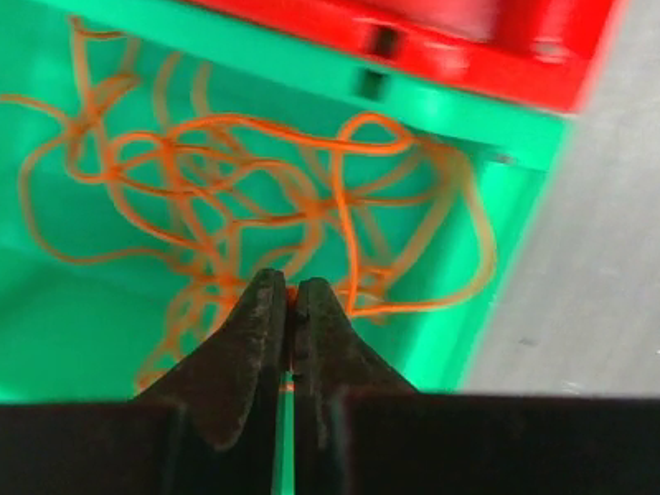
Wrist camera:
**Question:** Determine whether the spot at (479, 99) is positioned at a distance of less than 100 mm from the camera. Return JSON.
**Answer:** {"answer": false}

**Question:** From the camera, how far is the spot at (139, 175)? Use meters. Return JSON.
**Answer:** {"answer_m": 0.243}

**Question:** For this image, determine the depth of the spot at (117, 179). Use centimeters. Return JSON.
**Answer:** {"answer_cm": 24.1}

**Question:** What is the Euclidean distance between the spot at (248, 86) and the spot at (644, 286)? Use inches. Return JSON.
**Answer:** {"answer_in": 5.8}

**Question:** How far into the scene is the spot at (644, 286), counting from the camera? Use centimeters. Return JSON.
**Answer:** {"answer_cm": 24.3}

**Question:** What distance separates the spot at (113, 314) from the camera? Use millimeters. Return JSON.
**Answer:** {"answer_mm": 241}

